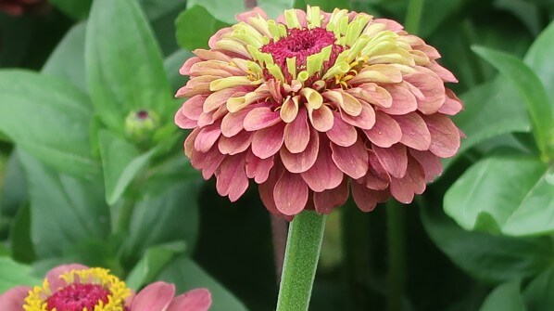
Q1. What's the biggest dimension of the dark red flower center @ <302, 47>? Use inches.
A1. Somewhere around 0.9 in.

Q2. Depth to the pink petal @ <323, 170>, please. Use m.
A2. The depth is 0.332 m.

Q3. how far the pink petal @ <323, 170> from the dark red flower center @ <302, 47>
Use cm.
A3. 4.0 cm or so.

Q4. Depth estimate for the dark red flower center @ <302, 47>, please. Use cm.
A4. The depth is 35.4 cm.

